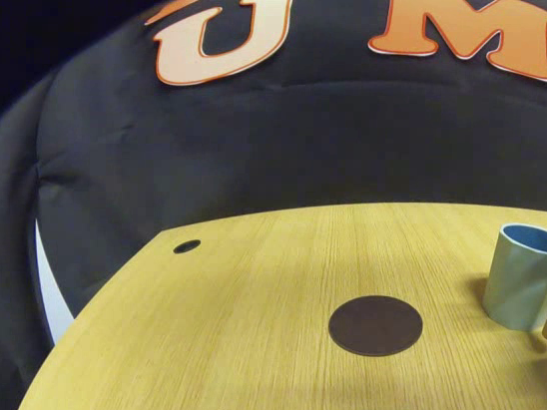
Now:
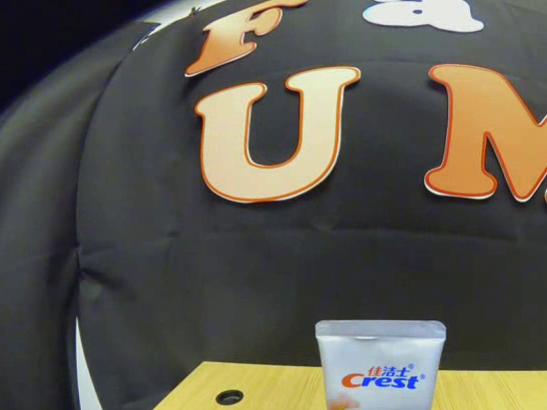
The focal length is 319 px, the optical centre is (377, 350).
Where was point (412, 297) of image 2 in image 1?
[364, 135]
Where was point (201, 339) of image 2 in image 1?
[156, 209]
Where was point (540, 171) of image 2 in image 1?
[480, 40]
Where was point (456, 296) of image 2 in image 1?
[407, 131]
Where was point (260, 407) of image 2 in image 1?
[217, 252]
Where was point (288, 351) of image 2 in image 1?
[244, 201]
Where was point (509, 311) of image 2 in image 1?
[459, 151]
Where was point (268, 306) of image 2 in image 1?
[221, 163]
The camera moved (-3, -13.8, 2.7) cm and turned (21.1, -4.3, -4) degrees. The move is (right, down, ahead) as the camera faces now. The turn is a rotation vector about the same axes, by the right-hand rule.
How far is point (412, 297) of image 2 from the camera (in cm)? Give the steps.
Same point in image 1: (364, 135)
Lens distortion: too large to triangulate
Estimated depth ≈ 57.7 cm
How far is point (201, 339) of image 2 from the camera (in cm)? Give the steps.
Same point in image 1: (156, 209)
Lens distortion: too large to triangulate
Estimated depth ≈ 62.7 cm
